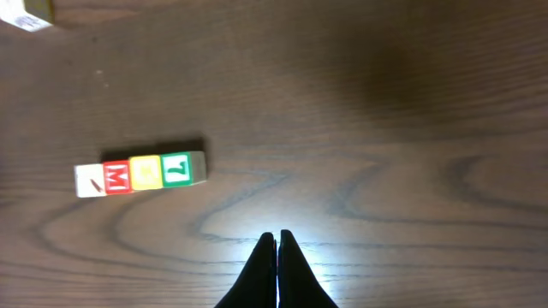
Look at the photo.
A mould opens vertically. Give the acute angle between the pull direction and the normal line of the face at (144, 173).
2°.
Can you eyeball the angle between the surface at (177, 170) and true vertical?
90°.
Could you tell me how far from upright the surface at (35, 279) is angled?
90°.
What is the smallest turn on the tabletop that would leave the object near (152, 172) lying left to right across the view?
8°.
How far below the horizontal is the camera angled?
80°.
